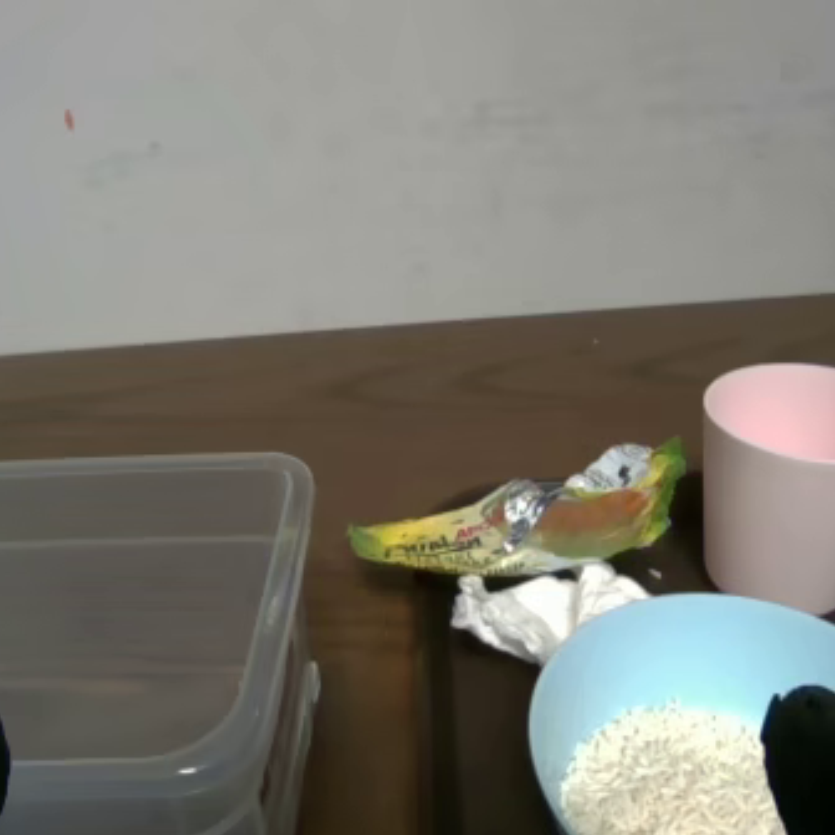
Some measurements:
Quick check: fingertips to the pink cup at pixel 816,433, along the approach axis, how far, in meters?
0.224 m more.

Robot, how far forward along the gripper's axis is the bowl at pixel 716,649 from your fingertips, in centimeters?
About 14.0 cm, forward only.

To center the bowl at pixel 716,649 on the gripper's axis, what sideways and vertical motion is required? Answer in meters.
The in-plane displacement from the gripper axis to the bowl at pixel 716,649 amounts to 0.110 m right and 0.105 m down.

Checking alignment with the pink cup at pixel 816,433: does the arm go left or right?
Pretty sure it's right.

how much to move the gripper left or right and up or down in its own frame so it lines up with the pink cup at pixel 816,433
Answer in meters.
The gripper should go 0.173 m right and 0.065 m down.

